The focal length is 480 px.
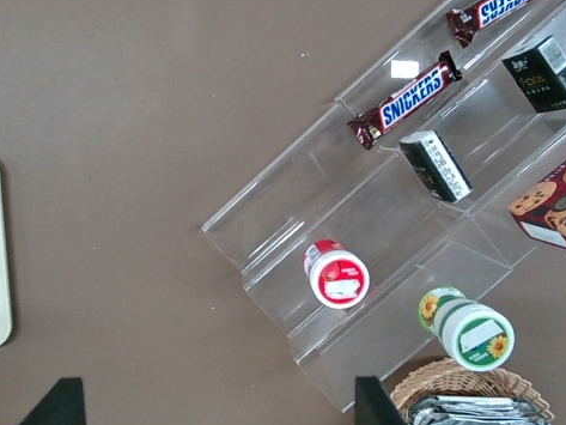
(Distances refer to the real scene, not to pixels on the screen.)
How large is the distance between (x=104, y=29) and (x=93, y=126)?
11.4cm

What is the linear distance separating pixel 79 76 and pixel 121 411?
0.436 meters

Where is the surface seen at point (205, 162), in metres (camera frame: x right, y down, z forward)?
(-0.096, -0.062, 0.584)

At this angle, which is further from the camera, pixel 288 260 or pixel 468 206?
pixel 288 260

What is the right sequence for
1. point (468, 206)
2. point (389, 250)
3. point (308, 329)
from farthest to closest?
point (389, 250) > point (308, 329) > point (468, 206)

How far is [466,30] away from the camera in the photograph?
0.538 metres

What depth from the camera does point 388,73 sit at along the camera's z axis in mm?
579

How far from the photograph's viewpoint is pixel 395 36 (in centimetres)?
57.8

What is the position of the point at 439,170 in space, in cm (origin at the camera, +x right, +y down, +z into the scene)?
(14.0, -3.7, 43.6)

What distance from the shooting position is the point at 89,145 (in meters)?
0.572

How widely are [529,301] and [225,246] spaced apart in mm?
393

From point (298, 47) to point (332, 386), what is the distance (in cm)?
39.6

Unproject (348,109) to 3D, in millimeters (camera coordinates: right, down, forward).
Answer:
(79, -124, 580)

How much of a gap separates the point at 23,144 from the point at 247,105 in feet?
0.915

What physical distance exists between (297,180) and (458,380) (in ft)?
1.063

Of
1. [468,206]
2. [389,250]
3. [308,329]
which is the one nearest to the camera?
[468,206]

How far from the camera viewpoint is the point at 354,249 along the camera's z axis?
606 millimetres

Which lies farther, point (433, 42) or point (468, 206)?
point (433, 42)

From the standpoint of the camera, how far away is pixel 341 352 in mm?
544

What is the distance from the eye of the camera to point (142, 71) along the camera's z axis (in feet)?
1.850

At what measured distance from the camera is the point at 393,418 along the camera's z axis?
0.380 feet

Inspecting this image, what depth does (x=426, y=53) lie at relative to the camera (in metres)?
0.576

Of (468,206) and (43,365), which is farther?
(43,365)
